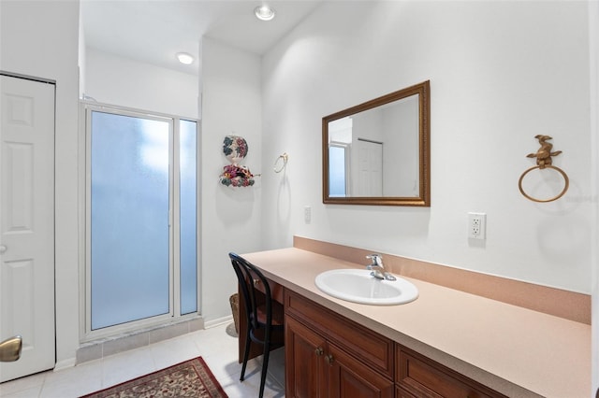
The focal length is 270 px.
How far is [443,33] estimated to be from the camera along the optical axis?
1347mm

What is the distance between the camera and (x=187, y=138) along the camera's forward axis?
262 cm

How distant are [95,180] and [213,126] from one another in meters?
1.08

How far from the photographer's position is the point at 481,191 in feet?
3.95

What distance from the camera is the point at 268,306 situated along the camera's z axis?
158cm

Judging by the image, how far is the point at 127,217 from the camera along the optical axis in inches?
91.2

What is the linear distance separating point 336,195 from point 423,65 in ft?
3.14

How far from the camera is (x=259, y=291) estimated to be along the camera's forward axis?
1.83 meters

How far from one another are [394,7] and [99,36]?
2682 mm

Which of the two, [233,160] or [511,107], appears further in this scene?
[233,160]

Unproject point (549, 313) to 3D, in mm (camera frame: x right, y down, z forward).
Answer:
(927, 424, 1000)

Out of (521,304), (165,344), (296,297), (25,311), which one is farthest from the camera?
(165,344)

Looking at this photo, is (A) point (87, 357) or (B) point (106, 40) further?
(B) point (106, 40)

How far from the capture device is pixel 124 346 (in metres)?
2.21

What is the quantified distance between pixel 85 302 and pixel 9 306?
42 cm

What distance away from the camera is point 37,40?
6.22ft

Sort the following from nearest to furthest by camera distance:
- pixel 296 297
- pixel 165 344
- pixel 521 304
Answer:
pixel 521 304 < pixel 296 297 < pixel 165 344

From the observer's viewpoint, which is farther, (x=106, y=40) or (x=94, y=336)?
(x=106, y=40)

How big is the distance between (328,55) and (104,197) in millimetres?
2136

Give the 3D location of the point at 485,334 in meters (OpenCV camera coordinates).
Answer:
(0.59, 0.43, 0.86)

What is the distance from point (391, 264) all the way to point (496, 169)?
2.36 ft

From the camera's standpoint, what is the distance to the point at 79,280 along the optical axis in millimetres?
2088

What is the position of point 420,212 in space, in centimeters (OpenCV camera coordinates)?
(65, 7, 144)
